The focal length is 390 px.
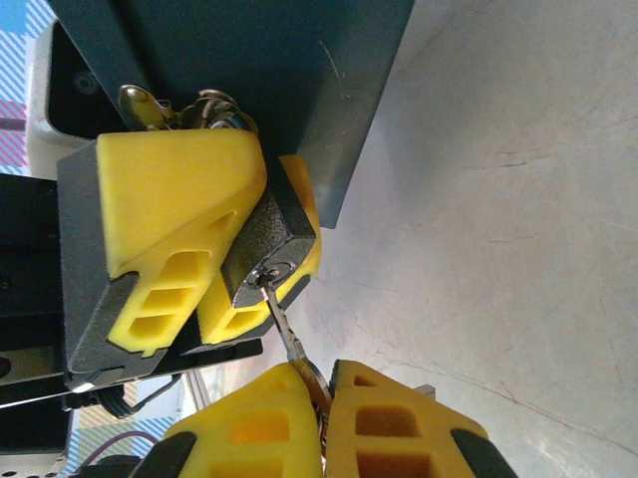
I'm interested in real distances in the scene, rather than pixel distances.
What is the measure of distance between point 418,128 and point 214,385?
0.425 m

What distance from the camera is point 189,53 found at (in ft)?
0.294

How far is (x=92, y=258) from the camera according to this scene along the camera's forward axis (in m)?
0.084

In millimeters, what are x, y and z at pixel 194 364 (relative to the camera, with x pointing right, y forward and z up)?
(-42, 136, -43)

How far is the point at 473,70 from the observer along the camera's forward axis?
6.07 inches

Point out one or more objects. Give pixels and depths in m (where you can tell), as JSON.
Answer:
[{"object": "small dark padlock", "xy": [261, 244], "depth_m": 0.087}, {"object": "thin silvery key", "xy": [284, 321]}]

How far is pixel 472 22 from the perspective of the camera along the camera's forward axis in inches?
6.14

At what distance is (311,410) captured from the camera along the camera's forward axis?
6.9cm

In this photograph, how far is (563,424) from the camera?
0.115 metres

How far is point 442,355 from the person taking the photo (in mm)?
160

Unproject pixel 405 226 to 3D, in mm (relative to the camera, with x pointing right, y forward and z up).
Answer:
(43, 186, 7)

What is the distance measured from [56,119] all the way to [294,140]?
0.085 meters

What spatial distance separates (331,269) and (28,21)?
0.571 meters

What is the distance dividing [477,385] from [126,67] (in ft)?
0.489

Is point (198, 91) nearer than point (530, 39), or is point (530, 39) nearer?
point (198, 91)

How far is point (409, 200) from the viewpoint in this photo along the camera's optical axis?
18.4 centimetres

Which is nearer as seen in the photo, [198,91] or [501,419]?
[198,91]

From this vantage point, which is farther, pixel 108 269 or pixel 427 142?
pixel 427 142
